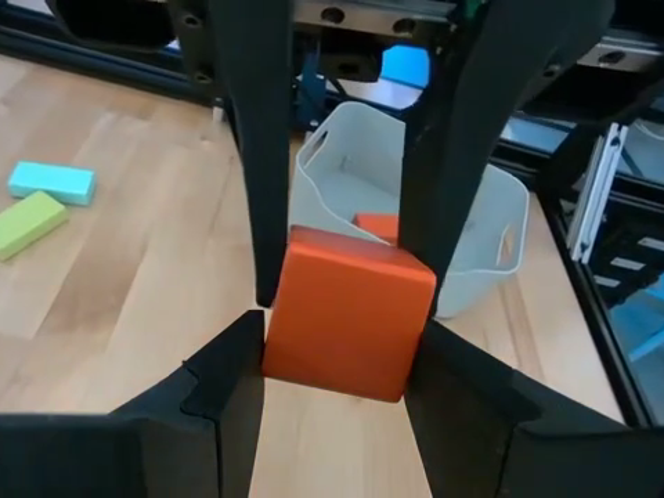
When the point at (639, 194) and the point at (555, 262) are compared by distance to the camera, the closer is the point at (555, 262).
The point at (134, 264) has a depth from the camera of 352 mm.
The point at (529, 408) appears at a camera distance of 63 mm.
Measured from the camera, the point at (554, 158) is 571 mm away.
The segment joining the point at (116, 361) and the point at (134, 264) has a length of 84 mm.
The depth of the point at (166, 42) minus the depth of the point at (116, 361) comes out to -161 mm.
